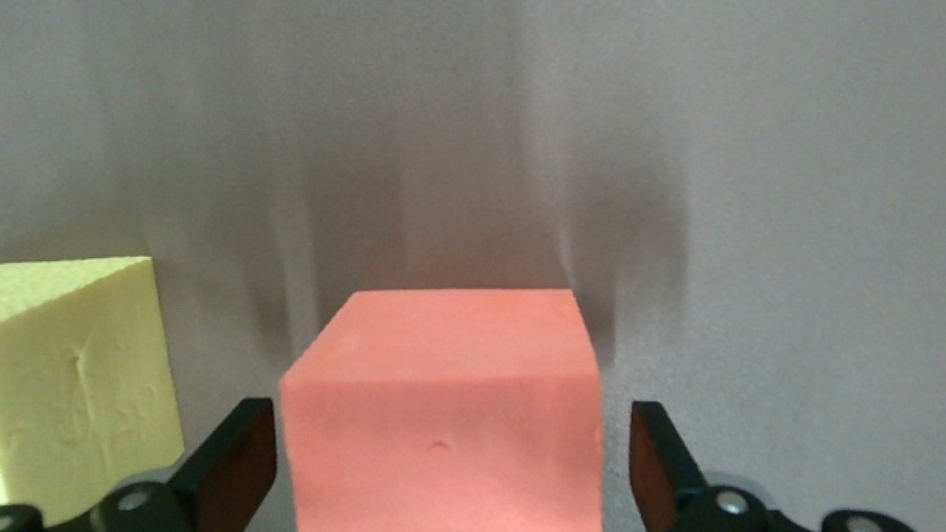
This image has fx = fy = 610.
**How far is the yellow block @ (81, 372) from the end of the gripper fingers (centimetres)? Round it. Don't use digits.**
Nine centimetres

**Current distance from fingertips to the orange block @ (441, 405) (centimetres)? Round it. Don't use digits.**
Six centimetres

